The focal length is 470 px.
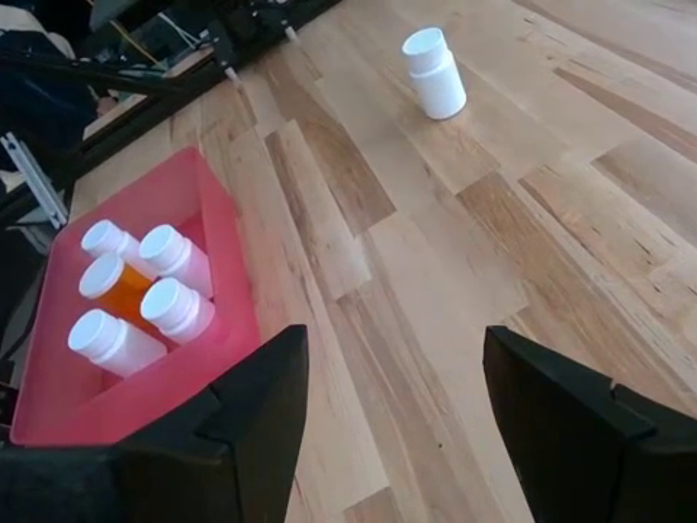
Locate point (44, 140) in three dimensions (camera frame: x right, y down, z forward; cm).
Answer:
(-46.3, -18.5, 71.9)

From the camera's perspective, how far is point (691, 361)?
239 mm

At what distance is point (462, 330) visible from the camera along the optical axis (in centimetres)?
30.8

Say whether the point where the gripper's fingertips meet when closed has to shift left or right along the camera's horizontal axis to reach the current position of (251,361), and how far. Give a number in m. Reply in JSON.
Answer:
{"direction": "left", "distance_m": 0.030}

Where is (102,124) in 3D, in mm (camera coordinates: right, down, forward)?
(-419, -233, 804)

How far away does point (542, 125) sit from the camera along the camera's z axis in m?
0.38

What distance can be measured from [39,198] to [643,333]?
77.0 centimetres

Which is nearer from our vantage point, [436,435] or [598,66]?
[436,435]

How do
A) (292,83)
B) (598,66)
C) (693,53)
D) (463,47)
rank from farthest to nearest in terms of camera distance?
(292,83) > (463,47) > (598,66) > (693,53)

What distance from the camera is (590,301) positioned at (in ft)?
0.92

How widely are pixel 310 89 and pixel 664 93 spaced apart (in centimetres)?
38.1

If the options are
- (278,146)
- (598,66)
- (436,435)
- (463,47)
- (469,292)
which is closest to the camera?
(436,435)

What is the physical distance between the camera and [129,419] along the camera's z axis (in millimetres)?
356

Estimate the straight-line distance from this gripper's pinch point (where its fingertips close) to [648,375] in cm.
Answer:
20.2

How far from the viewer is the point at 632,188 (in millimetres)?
310

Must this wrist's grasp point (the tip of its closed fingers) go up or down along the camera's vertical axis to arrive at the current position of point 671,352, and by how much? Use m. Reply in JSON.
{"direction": "down", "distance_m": 0.029}

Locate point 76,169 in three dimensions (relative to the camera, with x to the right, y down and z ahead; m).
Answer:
(-0.435, -0.147, 0.756)

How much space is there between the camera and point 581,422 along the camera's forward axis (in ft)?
0.22

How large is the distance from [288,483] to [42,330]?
430 mm

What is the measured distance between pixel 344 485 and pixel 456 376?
9.5cm

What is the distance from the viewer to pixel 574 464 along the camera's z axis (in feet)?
0.23

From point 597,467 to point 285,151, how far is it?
1.636 ft

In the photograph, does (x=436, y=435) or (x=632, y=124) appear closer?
(x=436, y=435)

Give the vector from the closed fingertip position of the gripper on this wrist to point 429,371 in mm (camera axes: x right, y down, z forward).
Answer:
(40, 52, 193)

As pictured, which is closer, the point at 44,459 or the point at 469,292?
the point at 44,459

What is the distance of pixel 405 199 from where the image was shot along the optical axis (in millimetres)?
399

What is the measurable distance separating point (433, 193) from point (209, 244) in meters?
0.19
